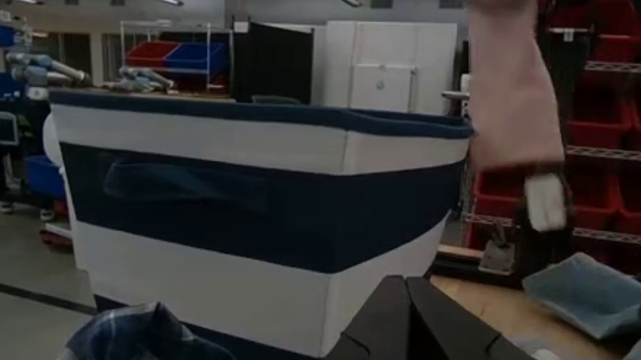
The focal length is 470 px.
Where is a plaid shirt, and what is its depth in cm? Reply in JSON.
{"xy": [134, 353], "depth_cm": 19.0}
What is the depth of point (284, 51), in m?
3.588
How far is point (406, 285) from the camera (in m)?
0.100
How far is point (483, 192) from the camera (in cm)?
195.8
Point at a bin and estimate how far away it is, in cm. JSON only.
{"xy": [255, 206], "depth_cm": 28.7}
